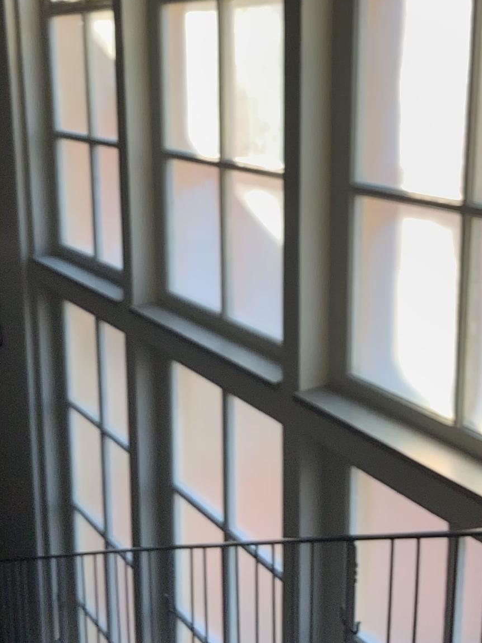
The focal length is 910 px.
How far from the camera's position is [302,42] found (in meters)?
3.63

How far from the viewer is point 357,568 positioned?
4151mm

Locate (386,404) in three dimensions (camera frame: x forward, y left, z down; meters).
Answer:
(3.78, -0.59, 0.34)

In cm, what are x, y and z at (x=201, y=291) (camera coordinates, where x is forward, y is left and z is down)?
(495, 21, -17)

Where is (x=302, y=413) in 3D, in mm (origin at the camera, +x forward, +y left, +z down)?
(4051, -269, 400)

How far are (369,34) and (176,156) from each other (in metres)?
1.50

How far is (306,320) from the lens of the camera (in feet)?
13.1

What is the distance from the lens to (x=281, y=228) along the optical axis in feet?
12.9

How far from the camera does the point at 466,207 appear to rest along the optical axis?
10.6 ft

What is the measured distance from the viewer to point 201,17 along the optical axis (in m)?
4.58

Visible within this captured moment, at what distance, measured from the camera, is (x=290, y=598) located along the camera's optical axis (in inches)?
176

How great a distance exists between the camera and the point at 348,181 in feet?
12.3

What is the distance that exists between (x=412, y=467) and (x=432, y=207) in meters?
0.97

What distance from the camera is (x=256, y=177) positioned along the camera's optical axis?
4444 millimetres
